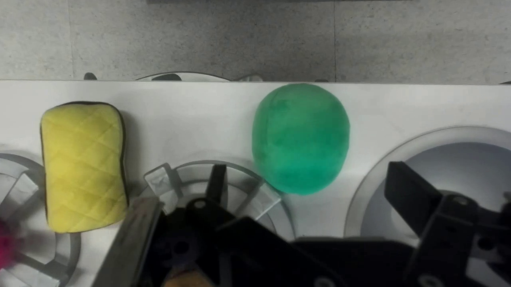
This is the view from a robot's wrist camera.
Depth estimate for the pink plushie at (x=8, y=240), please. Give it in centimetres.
23.0
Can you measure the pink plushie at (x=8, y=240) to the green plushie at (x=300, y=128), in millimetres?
243
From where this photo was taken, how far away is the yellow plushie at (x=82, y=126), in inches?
8.0
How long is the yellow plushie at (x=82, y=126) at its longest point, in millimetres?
91
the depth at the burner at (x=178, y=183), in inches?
8.8
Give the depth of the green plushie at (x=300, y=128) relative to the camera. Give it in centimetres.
19.9
